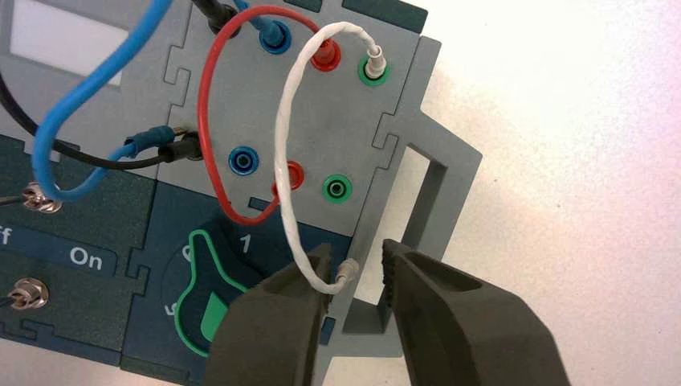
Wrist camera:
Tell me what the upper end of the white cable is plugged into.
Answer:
The upper green socket.
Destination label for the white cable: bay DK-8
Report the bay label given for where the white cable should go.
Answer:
The white cable should go to bay DK-8.
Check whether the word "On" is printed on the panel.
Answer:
Yes, the word "On" is printed on the panel.
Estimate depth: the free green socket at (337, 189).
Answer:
6.5 inches
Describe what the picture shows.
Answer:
Two dark gripper fingers reach toward a grey and dark blue panel with coloured sockets, toggle switches, a green-outlined knob and red, white, blue and black cables, on a pale surface.
